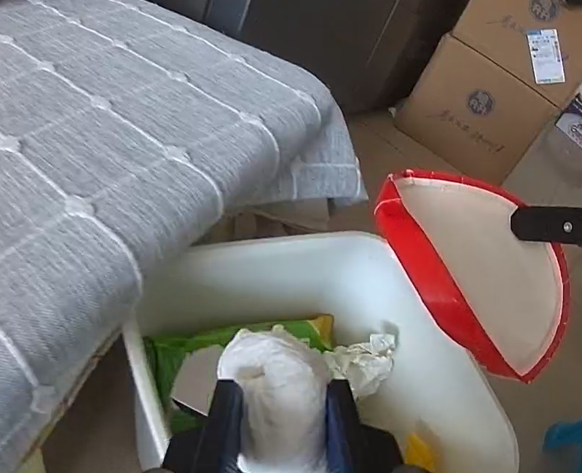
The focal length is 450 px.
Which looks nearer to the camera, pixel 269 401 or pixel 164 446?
pixel 269 401

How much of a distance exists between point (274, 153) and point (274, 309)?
126 millimetres

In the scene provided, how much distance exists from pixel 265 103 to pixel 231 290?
5.57 inches

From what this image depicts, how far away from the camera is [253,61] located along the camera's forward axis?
1.233 feet

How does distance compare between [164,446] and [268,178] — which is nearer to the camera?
[164,446]

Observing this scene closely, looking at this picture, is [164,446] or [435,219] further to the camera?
[435,219]

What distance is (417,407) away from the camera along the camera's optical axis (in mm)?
336

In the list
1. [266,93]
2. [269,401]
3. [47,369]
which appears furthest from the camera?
[266,93]

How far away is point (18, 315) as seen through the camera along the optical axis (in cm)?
15.9

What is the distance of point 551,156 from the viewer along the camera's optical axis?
1652 millimetres

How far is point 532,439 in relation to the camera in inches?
23.75

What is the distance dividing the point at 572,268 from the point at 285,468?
4.019 ft

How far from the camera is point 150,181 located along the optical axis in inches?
9.23

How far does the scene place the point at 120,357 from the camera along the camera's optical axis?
474mm

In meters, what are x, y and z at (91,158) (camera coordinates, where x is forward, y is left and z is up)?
(0.235, 0.112, 0.046)

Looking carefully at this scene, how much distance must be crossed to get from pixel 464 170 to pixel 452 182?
0.961 metres

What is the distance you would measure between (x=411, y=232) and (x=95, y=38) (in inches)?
12.40

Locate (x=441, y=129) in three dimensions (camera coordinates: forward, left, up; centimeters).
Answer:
(108.9, -38.6, 28.1)

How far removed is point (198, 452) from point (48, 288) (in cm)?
12.5

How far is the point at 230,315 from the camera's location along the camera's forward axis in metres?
0.332

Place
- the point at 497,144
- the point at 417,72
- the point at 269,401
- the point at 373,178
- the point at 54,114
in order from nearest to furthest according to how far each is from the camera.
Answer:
the point at 269,401
the point at 54,114
the point at 373,178
the point at 497,144
the point at 417,72

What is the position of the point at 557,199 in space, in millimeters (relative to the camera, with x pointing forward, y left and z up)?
(1333, -904, 147)

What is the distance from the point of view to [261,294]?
33.4 centimetres
